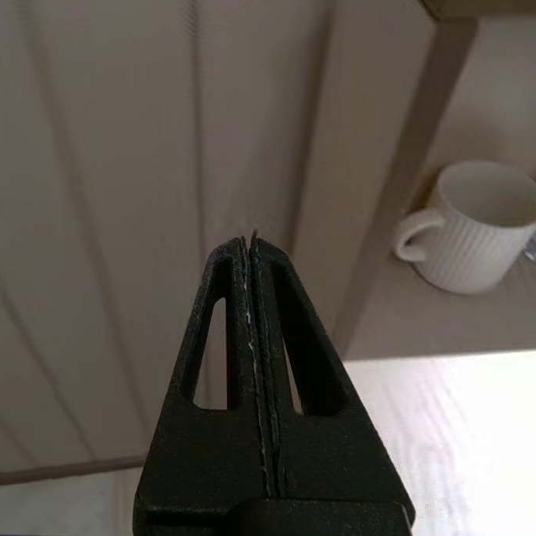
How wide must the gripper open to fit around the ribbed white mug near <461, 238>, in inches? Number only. 5
